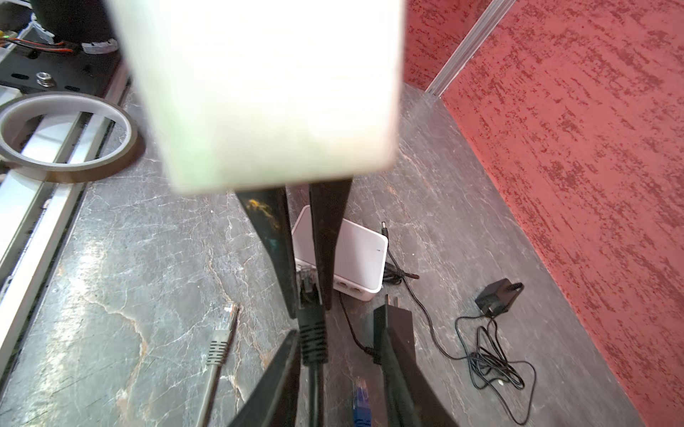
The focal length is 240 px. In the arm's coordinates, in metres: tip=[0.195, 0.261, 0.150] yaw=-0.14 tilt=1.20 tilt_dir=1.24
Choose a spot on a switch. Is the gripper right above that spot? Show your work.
Switch: at (355, 254)
Going straight down, the gripper lands at: (320, 351)
Offset right in the image: about 0.072 m
Offset up in the image: about 0.105 m
Image right, in the arm's axes = (cos(yaw), sin(yaw)) = (cos(-0.14), sin(-0.14)) = (0.990, -0.140)
Image up, in the arm's axes = (-sin(yaw), cos(yaw)) = (0.140, 0.990)
Move = offset right * image right + offset up * image up = 0.072 * (0.990, -0.140) + 0.105 * (0.140, 0.990) = (0.086, 0.094) m
New position = tip + move = (0.195, 0.261) + (0.086, 0.094) = (0.281, 0.355) m
Length of the move = sqrt(0.086^2 + 0.094^2) = 0.127 m
Lined up (within 0.02 m)? 0.127 >= 0.02, so no
